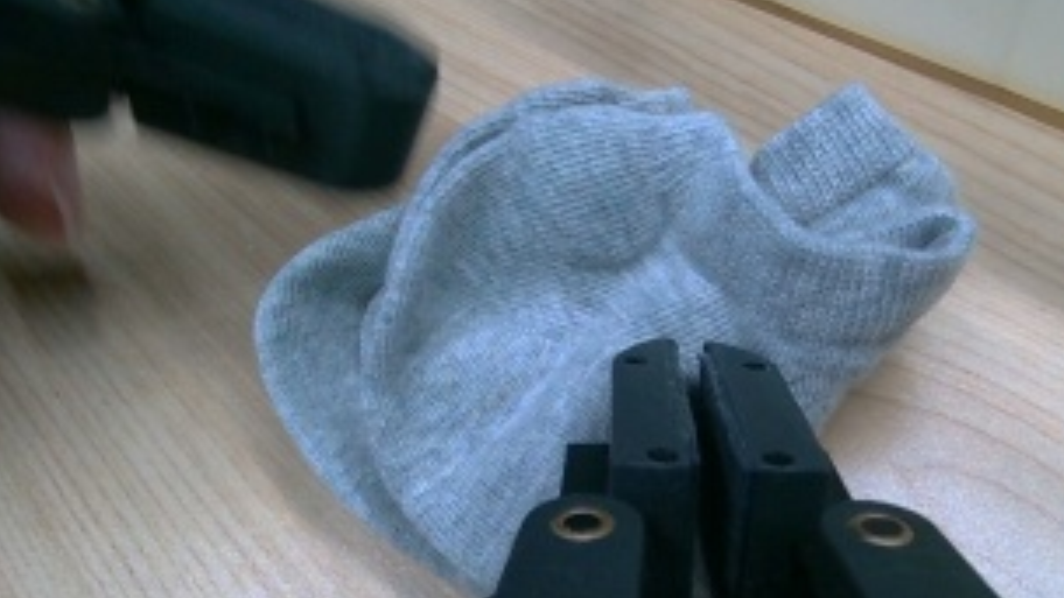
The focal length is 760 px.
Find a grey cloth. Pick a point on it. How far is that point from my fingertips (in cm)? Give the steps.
Where the fingertips would meet: at (685, 425), depth ≈ 11.2 cm
Grey cloth: at (593, 232), depth ≈ 10.0 cm
Forward = object depth - fingertip depth = 10.0 - 11.2 = -1.2 cm
Right of the fingertips ≈ -1.3 cm
Down from the fingertips ≈ -2.6 cm
Total distance = sqrt(forward^2 + right^2 + down^2) = sqrt((-1.2)^2 + (-1.3)^2 + (-2.6)^2) = 3.1 cm
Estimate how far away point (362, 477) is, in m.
0.10
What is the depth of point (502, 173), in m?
0.10
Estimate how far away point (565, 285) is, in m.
0.10
